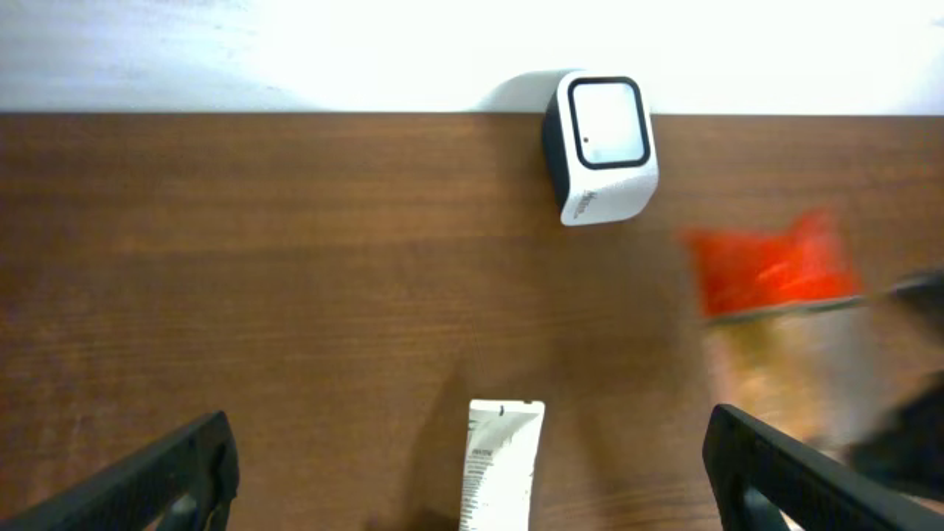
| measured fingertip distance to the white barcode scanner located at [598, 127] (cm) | 40.2 |
